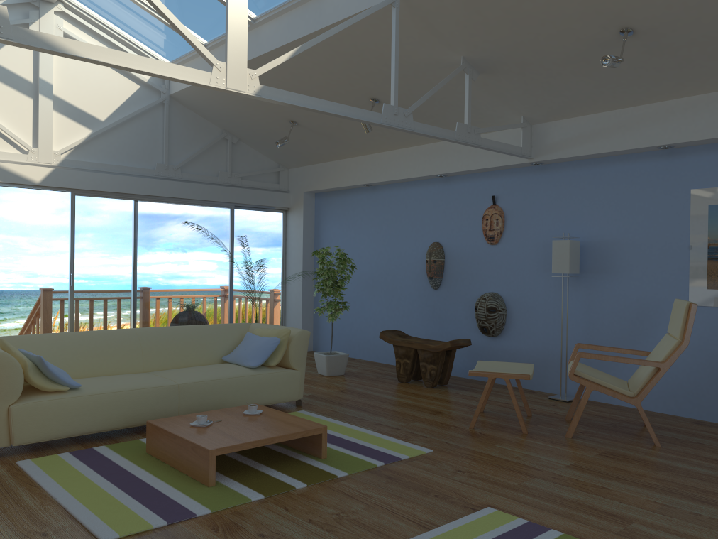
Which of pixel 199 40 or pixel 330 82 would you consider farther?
pixel 199 40

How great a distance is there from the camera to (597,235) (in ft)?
18.6

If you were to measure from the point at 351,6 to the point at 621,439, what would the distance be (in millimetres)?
3939

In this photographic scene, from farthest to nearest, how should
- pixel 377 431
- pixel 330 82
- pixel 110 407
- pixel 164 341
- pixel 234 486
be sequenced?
pixel 330 82 → pixel 164 341 → pixel 377 431 → pixel 110 407 → pixel 234 486

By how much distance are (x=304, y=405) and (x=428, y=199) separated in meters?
2.98

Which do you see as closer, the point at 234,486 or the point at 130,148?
the point at 234,486

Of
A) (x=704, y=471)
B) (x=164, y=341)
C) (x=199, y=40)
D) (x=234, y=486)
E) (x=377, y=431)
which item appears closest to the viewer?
(x=234, y=486)

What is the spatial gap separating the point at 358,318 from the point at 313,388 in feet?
6.95

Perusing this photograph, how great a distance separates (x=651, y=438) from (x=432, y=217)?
347cm

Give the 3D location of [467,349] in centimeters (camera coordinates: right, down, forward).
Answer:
(117, 86, 677)

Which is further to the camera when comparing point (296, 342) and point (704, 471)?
point (296, 342)

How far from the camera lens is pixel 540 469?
12.3 ft

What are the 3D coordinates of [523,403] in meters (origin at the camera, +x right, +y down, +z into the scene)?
(1.33, 1.08, 5.08)

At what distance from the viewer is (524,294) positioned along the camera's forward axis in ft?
20.5

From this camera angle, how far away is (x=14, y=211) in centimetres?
1248

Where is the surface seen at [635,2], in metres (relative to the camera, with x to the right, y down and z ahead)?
(1.83, -1.77, 4.17)

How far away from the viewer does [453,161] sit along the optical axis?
6.68m

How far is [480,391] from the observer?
605cm

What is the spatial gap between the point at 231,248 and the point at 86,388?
14.1ft

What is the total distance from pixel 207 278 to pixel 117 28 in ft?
10.2

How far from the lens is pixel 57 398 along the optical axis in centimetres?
397

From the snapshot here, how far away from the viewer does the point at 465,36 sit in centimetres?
502

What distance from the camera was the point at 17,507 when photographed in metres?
3.04
